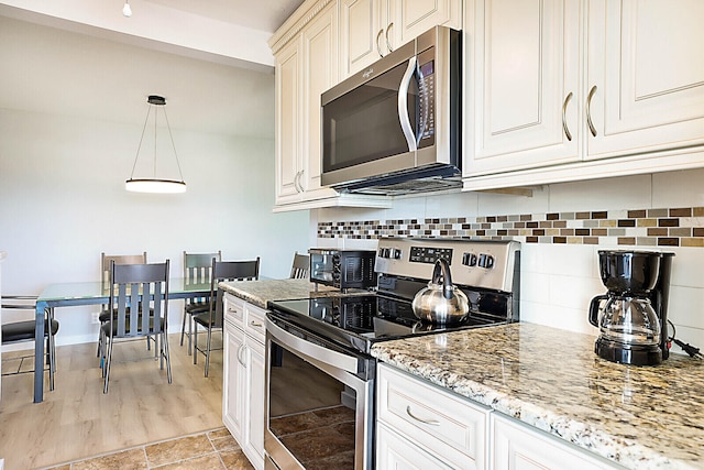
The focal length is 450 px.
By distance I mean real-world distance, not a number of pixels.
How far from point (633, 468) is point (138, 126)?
17.0ft

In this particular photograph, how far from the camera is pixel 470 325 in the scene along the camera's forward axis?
1395 millimetres

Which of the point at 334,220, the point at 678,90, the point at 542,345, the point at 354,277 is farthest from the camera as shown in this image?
the point at 334,220

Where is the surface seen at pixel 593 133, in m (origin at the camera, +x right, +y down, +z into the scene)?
(0.54, -0.23, 0.99)

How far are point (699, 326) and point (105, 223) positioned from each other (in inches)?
196

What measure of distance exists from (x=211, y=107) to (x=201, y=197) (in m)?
1.37

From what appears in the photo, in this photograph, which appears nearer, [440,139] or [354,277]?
[440,139]

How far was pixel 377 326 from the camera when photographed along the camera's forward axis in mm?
1380

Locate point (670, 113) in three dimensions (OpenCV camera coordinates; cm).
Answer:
(62, -23, 86)

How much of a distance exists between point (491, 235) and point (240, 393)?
4.56 ft

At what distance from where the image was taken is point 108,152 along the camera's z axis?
4684 millimetres

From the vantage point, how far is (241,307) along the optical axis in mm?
2176

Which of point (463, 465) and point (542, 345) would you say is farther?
point (542, 345)

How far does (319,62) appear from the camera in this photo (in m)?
2.14

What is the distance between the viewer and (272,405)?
5.78 ft

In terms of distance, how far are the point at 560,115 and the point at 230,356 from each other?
1.92 m

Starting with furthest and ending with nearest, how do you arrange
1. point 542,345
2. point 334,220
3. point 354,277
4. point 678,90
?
point 334,220, point 354,277, point 542,345, point 678,90

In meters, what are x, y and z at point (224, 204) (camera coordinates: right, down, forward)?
(-1.52, -0.37, 5.33)

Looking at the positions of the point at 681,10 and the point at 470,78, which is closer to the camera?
the point at 681,10

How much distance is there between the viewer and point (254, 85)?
3531 millimetres

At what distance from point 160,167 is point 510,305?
448 centimetres

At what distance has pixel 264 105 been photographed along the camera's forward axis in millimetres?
4070

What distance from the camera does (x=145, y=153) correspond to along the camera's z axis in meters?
4.87
